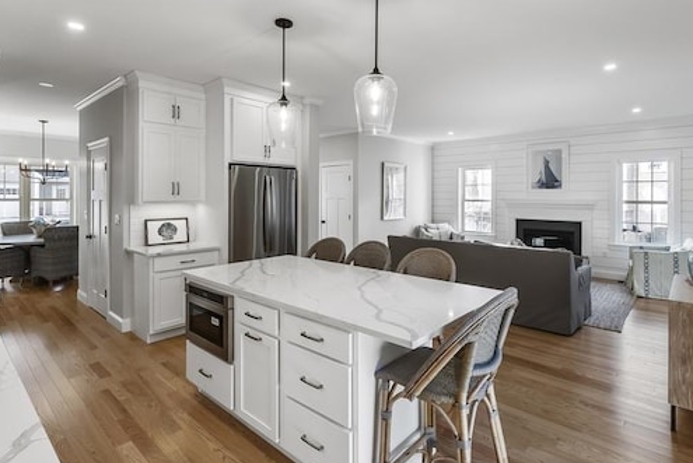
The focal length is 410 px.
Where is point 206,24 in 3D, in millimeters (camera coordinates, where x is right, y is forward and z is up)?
(-1002, 3009, 1500)

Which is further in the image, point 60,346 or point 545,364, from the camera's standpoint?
point 60,346

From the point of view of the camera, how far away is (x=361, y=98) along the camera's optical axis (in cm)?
231

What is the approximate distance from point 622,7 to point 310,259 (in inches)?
113

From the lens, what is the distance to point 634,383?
9.71 ft

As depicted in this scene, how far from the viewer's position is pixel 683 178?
5940 millimetres

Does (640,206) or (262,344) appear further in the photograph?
(640,206)

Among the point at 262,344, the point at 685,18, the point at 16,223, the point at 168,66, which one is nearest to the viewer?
the point at 262,344

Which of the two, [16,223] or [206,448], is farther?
[16,223]

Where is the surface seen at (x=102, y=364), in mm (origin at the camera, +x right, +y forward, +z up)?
(-2006, 3593, -1100)

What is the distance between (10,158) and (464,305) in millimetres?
9184

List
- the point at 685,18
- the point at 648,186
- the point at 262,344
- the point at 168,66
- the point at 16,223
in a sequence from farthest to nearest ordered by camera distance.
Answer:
the point at 16,223
the point at 648,186
the point at 168,66
the point at 685,18
the point at 262,344

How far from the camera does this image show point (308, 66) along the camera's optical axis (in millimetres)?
3879

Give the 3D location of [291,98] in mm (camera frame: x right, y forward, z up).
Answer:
(-636, 4910, 1587)

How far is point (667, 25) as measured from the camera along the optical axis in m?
2.84

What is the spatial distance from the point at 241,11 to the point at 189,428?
2687 millimetres

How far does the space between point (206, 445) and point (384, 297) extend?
133cm

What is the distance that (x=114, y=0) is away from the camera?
2.69 m

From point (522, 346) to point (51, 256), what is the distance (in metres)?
6.58

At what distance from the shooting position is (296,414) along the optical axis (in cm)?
205

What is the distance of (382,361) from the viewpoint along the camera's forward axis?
74.5 inches

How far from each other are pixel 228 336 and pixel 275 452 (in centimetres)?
69

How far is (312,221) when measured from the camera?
5127 mm
